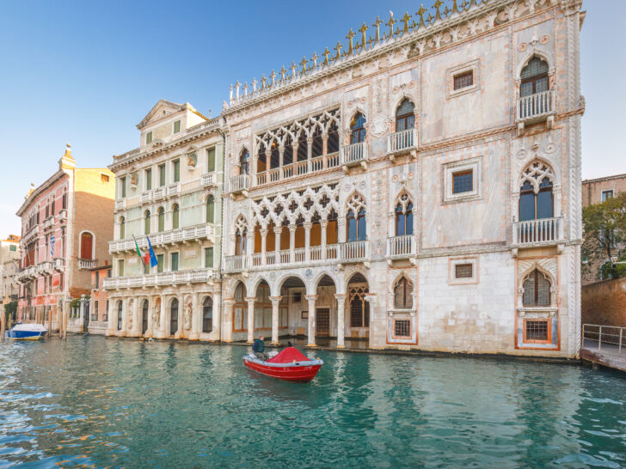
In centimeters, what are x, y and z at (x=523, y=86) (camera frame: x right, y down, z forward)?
(864, -610, 1767)

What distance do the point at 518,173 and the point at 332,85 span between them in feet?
35.9

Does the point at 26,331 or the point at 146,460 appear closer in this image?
the point at 146,460

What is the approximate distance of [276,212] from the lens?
25.3 meters

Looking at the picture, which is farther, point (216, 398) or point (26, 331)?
point (26, 331)

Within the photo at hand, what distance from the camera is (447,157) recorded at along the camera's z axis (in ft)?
62.3

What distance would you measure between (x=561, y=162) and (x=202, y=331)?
22412 mm

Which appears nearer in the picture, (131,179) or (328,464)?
(328,464)

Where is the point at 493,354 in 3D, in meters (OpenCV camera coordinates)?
(7.12, 4.74, 16.98)

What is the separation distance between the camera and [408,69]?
2061 centimetres

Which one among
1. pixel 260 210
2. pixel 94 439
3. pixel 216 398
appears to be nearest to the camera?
pixel 94 439

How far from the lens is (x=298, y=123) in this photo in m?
24.6

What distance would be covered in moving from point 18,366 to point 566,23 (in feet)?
85.9

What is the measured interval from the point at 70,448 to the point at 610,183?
36.2m

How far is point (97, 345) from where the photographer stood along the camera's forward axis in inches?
1053

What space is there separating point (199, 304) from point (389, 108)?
17139mm

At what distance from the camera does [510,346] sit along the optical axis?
16.7 meters

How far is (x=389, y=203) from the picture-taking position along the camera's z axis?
20.4 meters

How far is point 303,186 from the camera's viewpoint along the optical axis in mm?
23797

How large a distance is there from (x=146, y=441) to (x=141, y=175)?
28.7 m

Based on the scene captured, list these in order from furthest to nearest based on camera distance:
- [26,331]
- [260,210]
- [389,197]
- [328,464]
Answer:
[26,331] → [260,210] → [389,197] → [328,464]

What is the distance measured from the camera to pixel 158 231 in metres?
31.5

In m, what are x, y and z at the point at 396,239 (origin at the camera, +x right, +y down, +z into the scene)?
(3.85, 0.22, 19.73)
